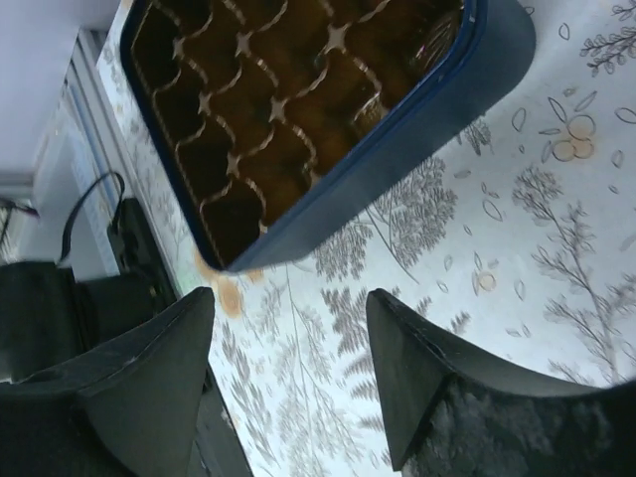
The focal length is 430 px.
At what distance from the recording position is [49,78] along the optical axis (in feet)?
1.572

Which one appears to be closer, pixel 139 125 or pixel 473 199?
pixel 473 199

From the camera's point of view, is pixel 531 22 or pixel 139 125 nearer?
pixel 531 22

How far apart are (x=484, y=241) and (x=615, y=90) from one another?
0.073 meters

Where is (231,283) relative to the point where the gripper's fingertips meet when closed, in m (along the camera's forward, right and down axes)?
(0.172, -0.056, 0.014)

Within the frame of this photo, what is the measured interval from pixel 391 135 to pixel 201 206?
13.1cm

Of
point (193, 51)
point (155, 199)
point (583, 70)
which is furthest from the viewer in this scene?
point (155, 199)

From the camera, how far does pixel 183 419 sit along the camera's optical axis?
4.19 inches

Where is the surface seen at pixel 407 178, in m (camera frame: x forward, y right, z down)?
(0.216, 0.044, -0.030)

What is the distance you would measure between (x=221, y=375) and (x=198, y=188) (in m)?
0.167

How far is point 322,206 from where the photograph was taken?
0.194m

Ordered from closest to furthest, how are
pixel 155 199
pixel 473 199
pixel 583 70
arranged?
pixel 583 70 → pixel 473 199 → pixel 155 199

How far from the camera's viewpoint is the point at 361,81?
0.659 ft

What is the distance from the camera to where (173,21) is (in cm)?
27.3

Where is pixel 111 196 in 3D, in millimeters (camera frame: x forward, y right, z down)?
(436, -216, -44)

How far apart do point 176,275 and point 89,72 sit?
255 millimetres

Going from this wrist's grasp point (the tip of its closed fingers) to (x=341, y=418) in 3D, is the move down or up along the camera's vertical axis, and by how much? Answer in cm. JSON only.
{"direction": "down", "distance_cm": 9.0}

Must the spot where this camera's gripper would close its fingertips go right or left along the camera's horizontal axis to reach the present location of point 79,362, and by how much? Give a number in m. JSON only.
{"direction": "left", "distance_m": 0.036}

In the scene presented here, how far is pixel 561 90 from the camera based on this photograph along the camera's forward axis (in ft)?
0.557

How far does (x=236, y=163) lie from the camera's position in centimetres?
22.4

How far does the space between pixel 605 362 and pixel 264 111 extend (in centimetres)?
19.5

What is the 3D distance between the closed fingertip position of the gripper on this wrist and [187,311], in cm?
4.4

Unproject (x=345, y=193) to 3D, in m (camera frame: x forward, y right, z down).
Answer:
(0.195, 0.012, -0.020)

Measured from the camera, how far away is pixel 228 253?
0.789 feet

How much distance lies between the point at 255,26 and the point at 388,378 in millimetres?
181

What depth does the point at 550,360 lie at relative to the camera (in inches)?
7.19

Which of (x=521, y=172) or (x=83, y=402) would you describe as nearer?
(x=83, y=402)
